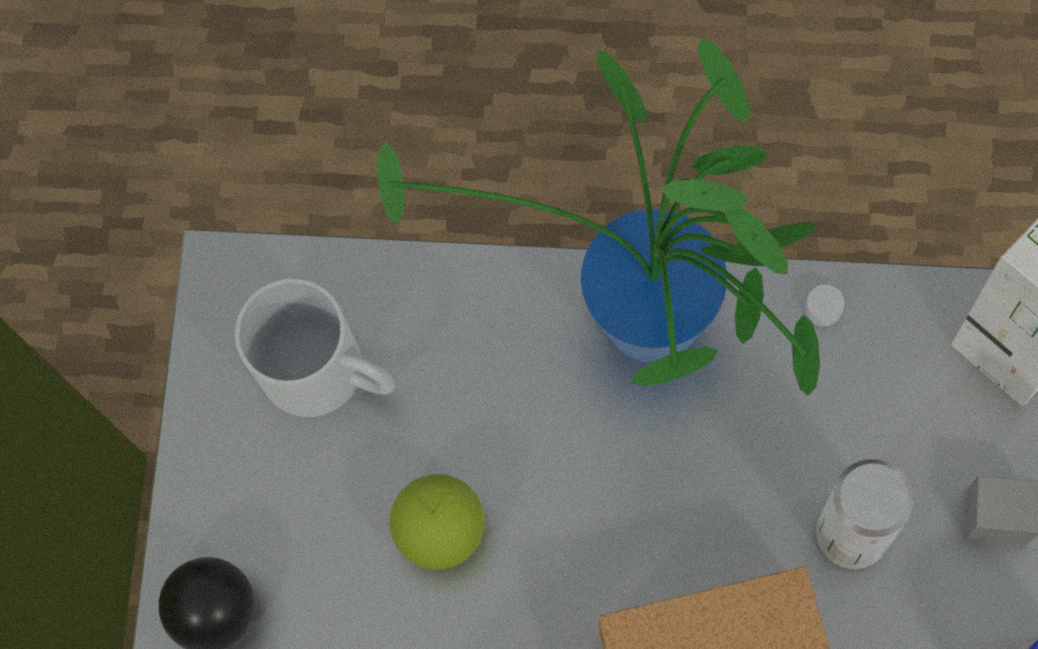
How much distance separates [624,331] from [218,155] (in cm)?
124.9

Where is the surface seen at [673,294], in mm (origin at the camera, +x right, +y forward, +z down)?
(109, 1401, -21)

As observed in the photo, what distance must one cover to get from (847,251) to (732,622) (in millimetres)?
1174

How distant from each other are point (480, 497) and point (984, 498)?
0.36 meters

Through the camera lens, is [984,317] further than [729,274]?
Yes

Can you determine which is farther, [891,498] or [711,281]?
[711,281]

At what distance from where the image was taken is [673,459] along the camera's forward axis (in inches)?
57.59

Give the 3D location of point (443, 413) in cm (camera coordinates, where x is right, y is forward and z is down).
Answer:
(-5.6, 148.2, 6.7)

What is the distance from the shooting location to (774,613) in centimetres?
134.7

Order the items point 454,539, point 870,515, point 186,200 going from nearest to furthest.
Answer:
point 870,515, point 454,539, point 186,200

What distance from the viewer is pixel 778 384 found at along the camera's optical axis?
4.838 ft

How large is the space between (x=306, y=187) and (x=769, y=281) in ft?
3.69

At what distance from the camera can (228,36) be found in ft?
8.47

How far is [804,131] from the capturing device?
8.209 feet

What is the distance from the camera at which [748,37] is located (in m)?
2.54

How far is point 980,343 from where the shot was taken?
1.43 m

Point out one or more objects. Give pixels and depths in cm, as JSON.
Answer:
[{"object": "ball", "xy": [206, 604], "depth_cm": 138.2}, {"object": "cap", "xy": [825, 305], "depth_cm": 147.3}]

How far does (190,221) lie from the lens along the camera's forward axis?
2.51 metres
